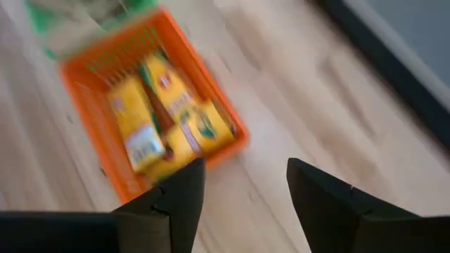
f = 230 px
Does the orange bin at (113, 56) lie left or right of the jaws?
left
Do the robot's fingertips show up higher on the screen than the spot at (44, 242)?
yes
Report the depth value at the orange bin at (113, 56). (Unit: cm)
22.5 cm
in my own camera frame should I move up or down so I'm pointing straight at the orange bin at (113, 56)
up
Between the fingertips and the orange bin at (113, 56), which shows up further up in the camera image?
the orange bin at (113, 56)
